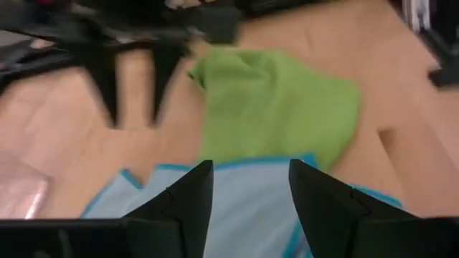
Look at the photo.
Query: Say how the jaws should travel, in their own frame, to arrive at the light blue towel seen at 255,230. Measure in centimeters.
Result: right 0.9; down 8.2; forward 5.0
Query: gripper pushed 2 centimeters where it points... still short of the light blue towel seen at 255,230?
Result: yes
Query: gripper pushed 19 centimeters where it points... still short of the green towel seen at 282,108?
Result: no
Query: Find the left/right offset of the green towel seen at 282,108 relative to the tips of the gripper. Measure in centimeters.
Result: right 3.9
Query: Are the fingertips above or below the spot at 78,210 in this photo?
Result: above
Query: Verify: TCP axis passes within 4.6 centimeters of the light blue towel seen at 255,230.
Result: no
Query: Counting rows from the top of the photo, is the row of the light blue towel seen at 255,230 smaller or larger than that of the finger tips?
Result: larger
